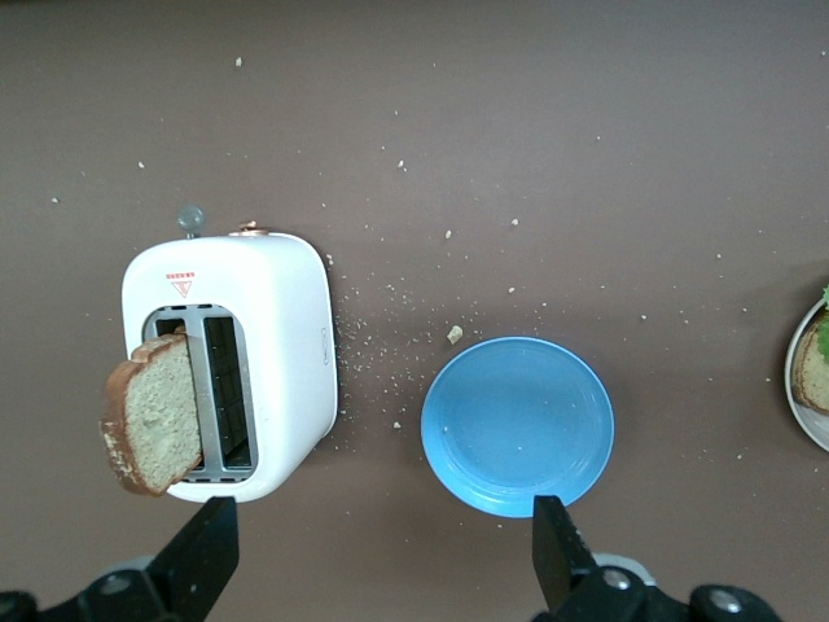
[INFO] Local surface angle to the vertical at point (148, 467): 1 deg
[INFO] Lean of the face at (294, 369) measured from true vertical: 2 deg
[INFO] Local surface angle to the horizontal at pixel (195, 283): 3 deg
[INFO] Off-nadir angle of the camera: 11 deg
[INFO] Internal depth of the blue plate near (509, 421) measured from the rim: 0.018 m
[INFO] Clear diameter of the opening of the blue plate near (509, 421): 0.186 m
